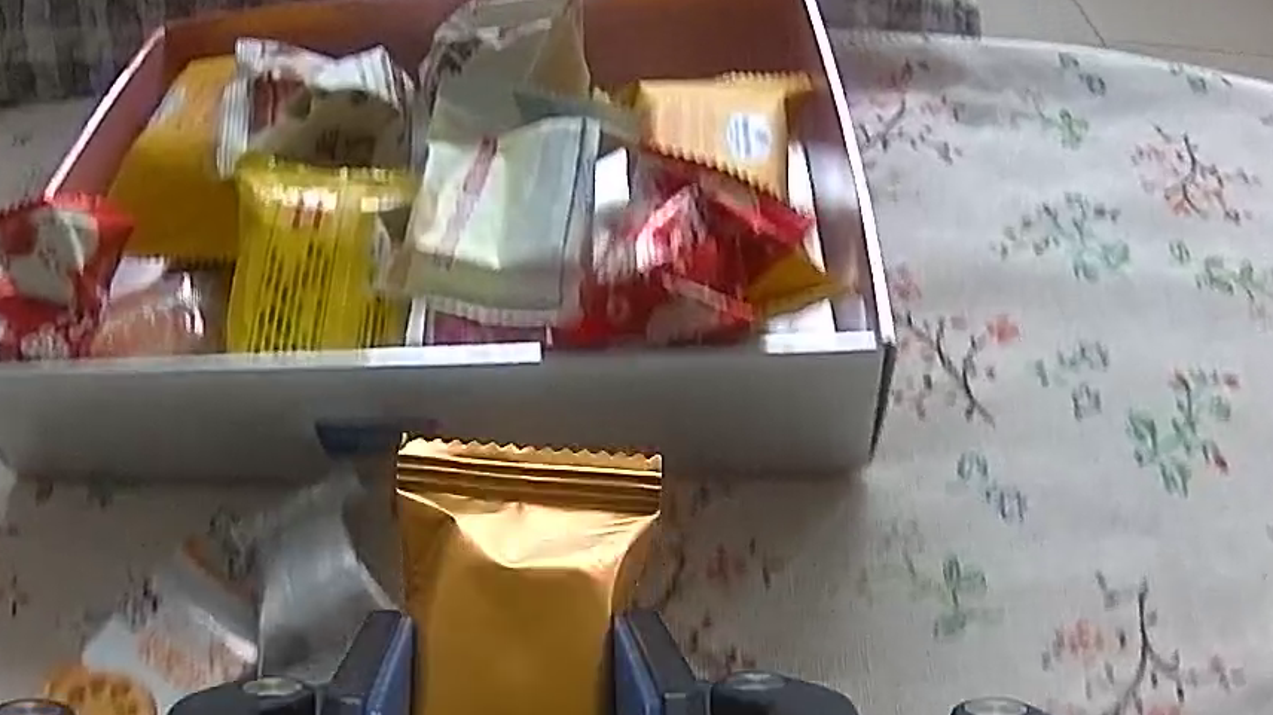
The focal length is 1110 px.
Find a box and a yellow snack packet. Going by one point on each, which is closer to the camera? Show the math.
Box: at (780, 402), depth ≈ 25.9 cm
Yellow snack packet: at (316, 228), depth ≈ 30.1 cm
Depths: 25.9 < 30.1
Closer: box
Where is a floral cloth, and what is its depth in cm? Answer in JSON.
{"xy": [1226, 476], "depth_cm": 26.0}
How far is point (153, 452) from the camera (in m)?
0.298
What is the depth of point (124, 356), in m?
0.302
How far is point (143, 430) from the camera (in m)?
0.290
